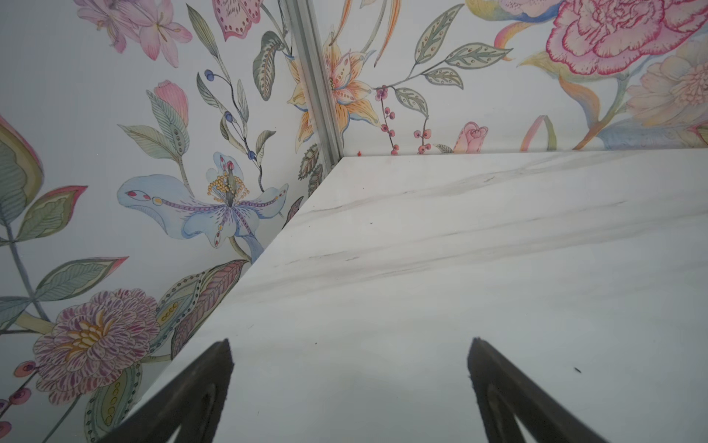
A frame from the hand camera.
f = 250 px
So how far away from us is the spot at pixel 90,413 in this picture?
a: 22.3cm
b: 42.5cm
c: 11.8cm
a
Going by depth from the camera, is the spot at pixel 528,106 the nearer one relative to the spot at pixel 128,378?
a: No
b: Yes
a
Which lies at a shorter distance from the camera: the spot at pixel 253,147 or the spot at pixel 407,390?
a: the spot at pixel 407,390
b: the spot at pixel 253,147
a
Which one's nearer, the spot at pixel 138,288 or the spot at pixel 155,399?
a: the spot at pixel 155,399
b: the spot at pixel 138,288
a
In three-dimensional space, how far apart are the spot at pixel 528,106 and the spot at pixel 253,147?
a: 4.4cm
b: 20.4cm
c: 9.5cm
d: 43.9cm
d
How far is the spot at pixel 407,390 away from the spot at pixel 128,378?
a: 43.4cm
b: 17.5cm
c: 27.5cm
c
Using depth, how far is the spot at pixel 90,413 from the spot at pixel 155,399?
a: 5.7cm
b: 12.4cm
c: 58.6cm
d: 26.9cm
d
